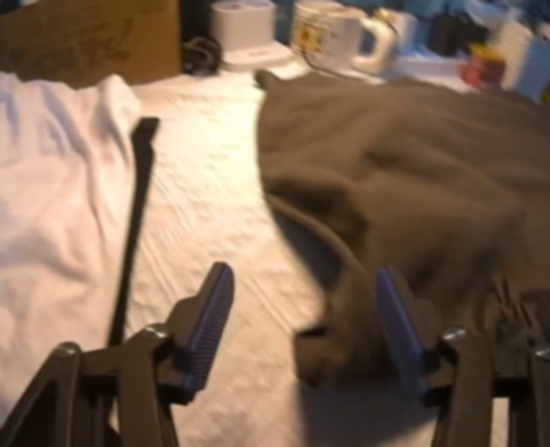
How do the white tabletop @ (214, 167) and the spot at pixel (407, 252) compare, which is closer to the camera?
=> Going with the spot at pixel (407, 252).
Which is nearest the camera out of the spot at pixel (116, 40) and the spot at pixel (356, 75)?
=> The spot at pixel (116, 40).
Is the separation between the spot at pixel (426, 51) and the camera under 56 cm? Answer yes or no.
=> yes
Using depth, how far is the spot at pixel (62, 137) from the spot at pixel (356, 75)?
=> The distance is about 34.0 cm.
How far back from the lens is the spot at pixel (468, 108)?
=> Roughly 28.6 cm from the viewpoint.
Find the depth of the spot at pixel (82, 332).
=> Close to 13.4 cm.
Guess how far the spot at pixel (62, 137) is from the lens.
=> 21.5 cm.
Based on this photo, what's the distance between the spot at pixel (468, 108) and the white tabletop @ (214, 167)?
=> Best guess: 27.0 cm.
